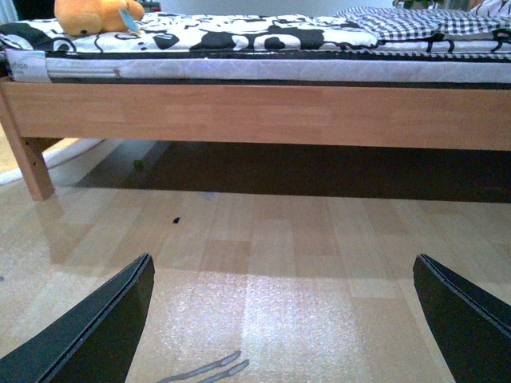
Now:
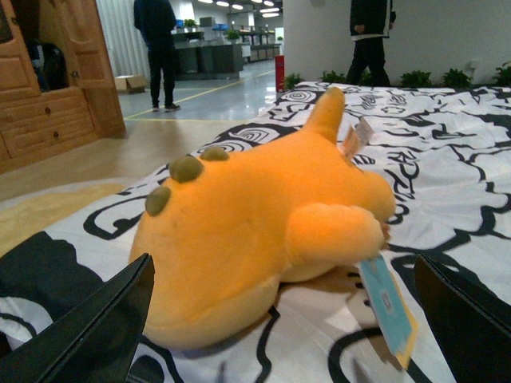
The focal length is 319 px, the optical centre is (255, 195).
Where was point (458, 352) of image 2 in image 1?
on the gripper
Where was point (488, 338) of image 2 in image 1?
on the gripper
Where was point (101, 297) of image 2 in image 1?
on the gripper
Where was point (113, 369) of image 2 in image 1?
on the gripper
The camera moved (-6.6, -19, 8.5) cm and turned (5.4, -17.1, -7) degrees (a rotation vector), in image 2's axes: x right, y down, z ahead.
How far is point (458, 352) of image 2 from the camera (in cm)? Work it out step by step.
Match in image 1: it moves with the camera, so can't triangulate
Depth by eye ≈ 8.3 cm
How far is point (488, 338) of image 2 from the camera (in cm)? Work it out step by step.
Match in image 1: it moves with the camera, so can't triangulate
Depth by eye ≈ 7.3 cm
